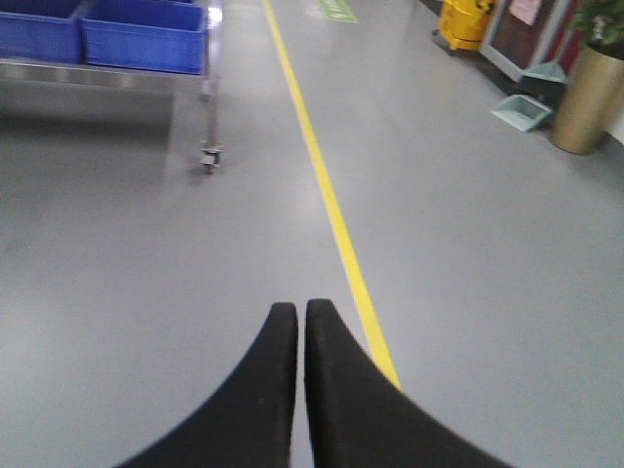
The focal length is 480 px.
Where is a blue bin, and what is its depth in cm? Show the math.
Pixel: (148, 34)
Edges: (83, 28), (205, 39)
Apparent size = sqrt((205 - 83)^2 + (39 - 28)^2) = 122 px
Actual size ≈ 41.4 cm
Depth = focal length * actual size / apparent size = 480 * 41.4 / 122 = 162.9 cm
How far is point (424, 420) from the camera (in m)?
0.072
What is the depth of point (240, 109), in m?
2.470
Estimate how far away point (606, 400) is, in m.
1.367
